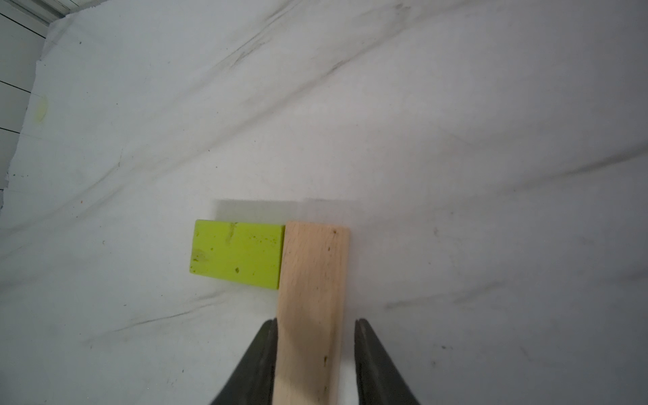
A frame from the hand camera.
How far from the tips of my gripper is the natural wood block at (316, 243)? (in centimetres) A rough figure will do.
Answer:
3
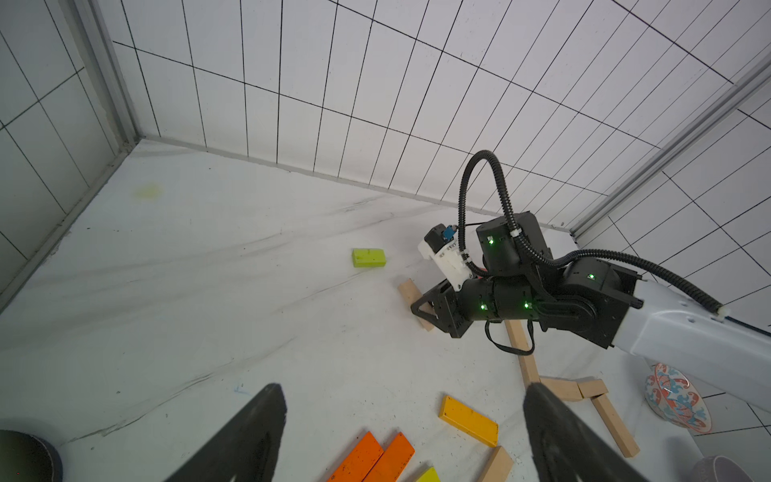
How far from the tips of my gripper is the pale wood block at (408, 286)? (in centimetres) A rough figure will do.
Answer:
42
